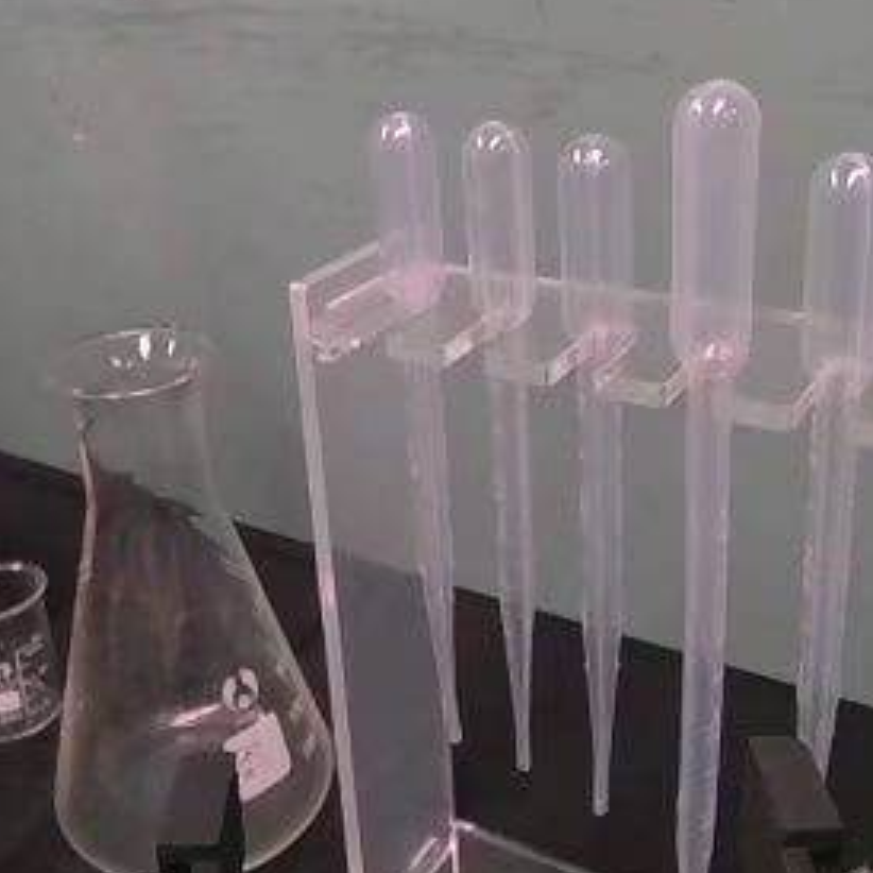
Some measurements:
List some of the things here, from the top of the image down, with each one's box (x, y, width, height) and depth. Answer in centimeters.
- clear plastic pipette: [370, 112, 92, 630], 25.7 cm
- clear plastic pipette: [462, 121, 73, 650], 24.3 cm
- clear plastic pipette: [558, 134, 76, 682], 22.8 cm

